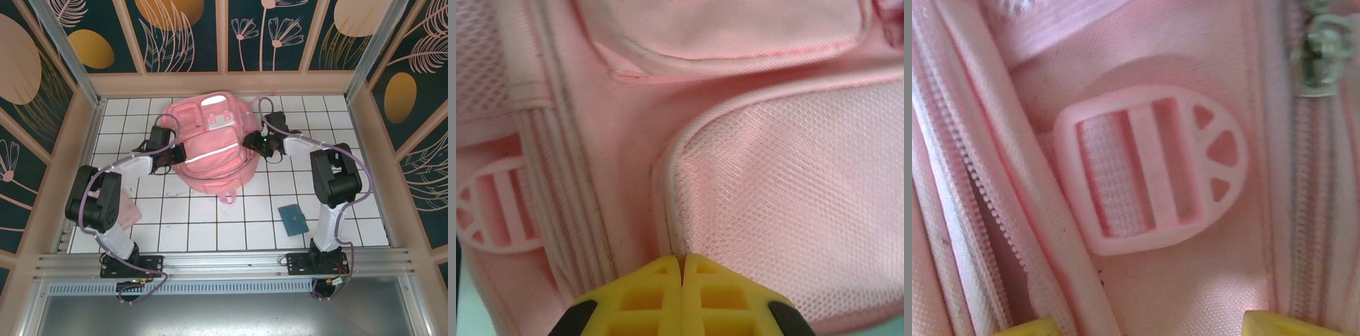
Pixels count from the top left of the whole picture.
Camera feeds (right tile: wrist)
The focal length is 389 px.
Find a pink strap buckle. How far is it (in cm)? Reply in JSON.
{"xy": [1148, 180], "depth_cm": 9.1}
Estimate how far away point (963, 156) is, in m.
0.088
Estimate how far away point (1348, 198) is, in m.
0.085
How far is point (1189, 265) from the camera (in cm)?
9.9
